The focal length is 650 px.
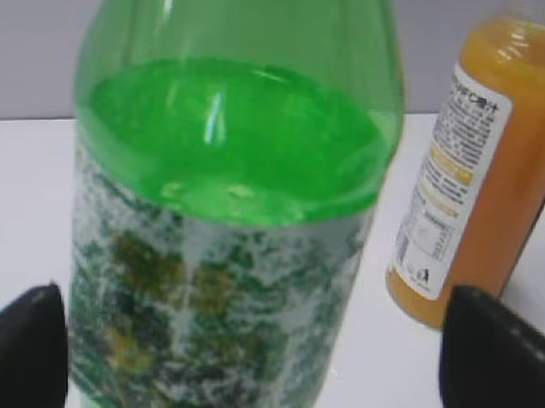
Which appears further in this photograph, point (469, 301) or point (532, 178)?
point (532, 178)

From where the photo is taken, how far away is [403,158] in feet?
1.454

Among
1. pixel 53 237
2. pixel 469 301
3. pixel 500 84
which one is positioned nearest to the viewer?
pixel 469 301

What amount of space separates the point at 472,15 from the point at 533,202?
0.806 ft

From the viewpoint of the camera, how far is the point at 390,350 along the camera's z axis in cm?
29.6

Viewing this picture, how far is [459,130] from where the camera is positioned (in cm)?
26.9

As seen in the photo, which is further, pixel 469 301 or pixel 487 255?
pixel 487 255

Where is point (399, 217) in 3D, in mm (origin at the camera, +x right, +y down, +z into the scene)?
(74, 7, 385)

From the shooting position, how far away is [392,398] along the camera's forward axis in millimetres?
275

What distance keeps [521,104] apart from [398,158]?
0.194 meters

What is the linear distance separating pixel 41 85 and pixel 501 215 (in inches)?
11.40

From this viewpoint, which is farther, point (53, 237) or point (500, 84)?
point (53, 237)

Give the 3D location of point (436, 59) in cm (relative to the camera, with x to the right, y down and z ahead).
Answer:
(12.3, -10.9, 49.3)

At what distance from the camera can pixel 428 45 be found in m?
0.483

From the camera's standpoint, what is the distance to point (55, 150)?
0.359 m

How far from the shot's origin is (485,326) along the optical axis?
103 mm

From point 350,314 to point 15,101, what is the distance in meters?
0.253

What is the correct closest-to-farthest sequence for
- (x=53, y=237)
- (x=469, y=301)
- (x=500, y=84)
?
1. (x=469, y=301)
2. (x=500, y=84)
3. (x=53, y=237)

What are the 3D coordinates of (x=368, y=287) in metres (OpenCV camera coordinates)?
(0.047, 0.041, 0.326)

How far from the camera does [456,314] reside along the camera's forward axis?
115mm

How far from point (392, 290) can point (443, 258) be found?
0.114 ft

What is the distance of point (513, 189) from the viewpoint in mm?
269

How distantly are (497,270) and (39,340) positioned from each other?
239mm
